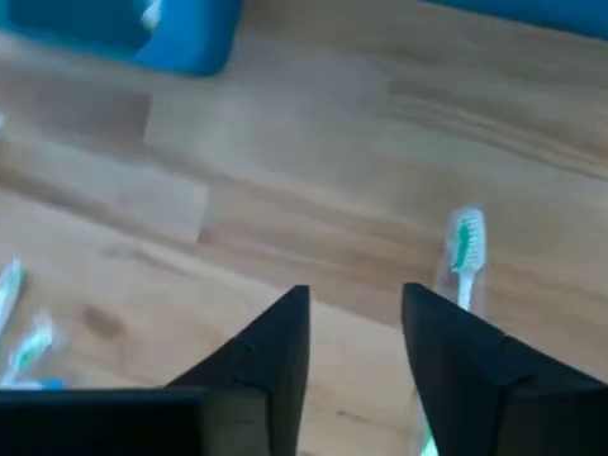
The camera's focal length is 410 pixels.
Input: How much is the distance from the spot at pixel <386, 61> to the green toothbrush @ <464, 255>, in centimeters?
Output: 10.3cm
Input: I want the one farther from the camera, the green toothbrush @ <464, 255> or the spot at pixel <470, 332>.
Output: The green toothbrush @ <464, 255>
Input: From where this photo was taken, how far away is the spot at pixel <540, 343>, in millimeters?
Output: 189mm
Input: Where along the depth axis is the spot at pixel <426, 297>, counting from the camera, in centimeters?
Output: 9.3cm
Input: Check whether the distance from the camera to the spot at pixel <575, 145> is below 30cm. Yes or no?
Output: Yes
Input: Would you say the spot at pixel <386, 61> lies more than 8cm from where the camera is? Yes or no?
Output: Yes
